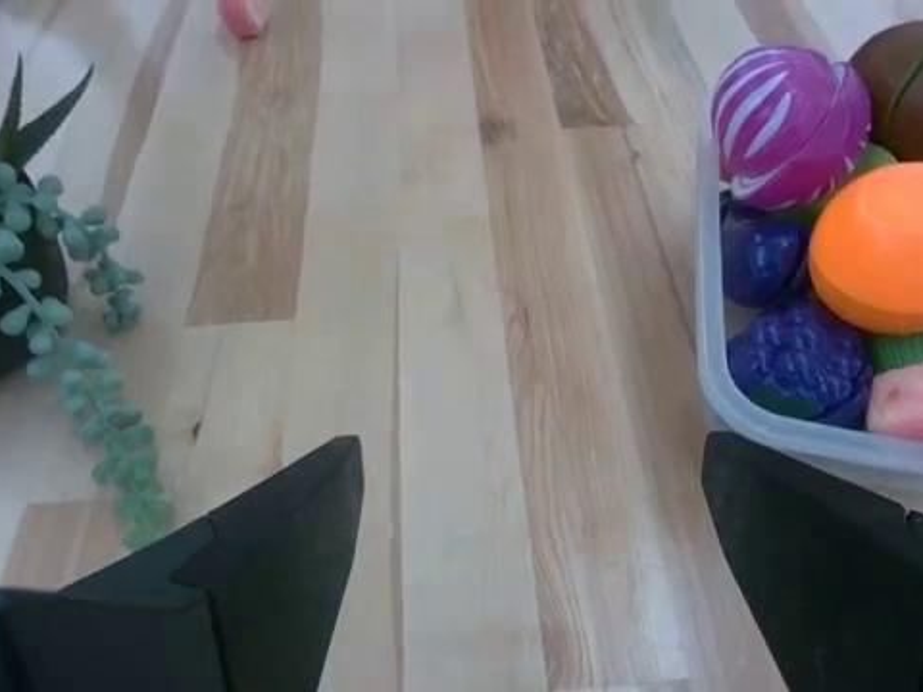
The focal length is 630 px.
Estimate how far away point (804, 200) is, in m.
0.215
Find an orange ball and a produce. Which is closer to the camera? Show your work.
Orange ball: pixel (916, 229), depth: about 17.9 cm
Produce: pixel (791, 98), depth: about 20.6 cm
Comparison: 17.9 < 20.6
Answer: orange ball
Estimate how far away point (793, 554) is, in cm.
8.1
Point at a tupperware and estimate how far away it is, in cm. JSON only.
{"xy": [868, 458], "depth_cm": 17.6}
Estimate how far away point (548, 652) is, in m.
0.193
